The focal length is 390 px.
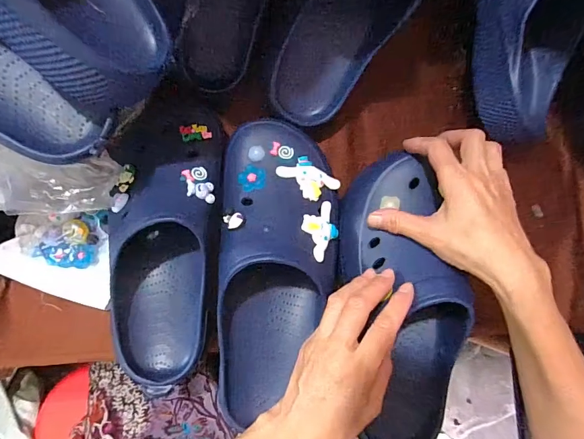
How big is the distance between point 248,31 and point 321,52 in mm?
74

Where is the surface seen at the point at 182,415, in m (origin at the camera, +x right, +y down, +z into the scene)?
(-0.115, 0.207, 0.407)

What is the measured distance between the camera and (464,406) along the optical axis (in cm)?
105.1

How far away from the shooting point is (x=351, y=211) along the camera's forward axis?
0.385 metres

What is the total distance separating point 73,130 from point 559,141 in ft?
1.616

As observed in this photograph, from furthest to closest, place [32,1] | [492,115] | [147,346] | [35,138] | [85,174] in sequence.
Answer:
[492,115]
[147,346]
[85,174]
[35,138]
[32,1]

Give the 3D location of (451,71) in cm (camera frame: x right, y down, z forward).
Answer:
(18.9, -17.6, 45.6)

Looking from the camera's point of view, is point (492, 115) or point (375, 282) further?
point (492, 115)

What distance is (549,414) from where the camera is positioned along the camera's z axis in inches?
12.01

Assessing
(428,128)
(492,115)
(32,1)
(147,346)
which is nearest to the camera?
(32,1)

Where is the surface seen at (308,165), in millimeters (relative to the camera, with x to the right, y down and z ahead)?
(15, -51, 362)

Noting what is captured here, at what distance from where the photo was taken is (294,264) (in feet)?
1.036

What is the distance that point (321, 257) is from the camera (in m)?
0.330

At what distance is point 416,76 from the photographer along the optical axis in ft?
1.503

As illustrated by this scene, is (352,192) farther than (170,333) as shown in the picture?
Yes

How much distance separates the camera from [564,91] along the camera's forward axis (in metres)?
0.434

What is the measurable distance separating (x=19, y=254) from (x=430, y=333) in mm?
402

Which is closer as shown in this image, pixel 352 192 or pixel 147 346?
pixel 147 346

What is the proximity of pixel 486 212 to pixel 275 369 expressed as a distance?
22.8 cm

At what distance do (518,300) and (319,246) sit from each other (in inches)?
6.16

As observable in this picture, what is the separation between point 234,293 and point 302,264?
84 mm

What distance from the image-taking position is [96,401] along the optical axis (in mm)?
469

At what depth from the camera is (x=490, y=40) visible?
1.247ft
